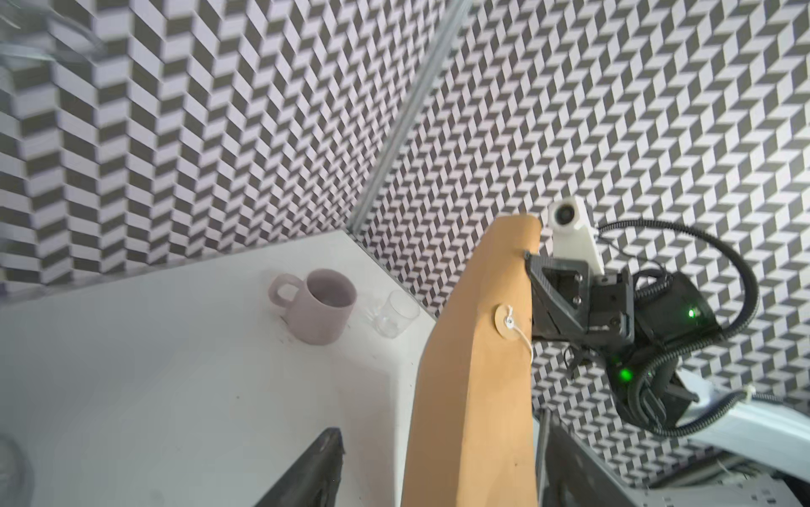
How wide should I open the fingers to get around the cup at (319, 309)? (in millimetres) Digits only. 142
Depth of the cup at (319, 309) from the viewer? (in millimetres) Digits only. 454
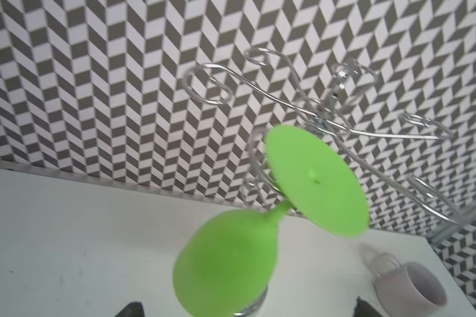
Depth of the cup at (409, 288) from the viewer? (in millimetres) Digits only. 454
